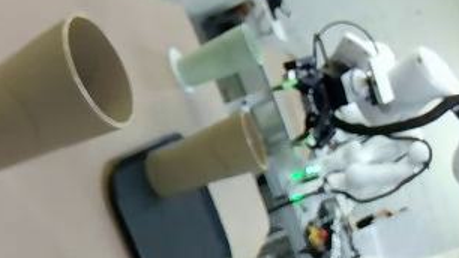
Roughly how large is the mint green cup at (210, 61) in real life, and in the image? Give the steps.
Real size ~ 17.3 cm
Edge pixels: (177, 75), (257, 42)
Size in pixels = sqrt((257 - 177)**2 + (75 - 42)**2) = 87 px
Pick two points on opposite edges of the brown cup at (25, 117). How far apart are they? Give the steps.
Real size ~ 7.1 cm
Edge pixels: (5, 60), (38, 155)
Size in pixels = sqrt((38 - 5)**2 + (155 - 60)**2) = 101 px
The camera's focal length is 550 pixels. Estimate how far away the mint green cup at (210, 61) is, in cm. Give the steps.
Depth = focal length * real size / size in pixels = 550 * 17.3 / 87 = 109.4 cm
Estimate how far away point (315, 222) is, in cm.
268.9
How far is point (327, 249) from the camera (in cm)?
268.2
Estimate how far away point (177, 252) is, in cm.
78.2
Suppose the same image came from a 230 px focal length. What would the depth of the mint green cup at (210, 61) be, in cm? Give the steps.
Depth = focal length * real size / size in pixels = 230 * 17.3 / 87 = 45.7 cm
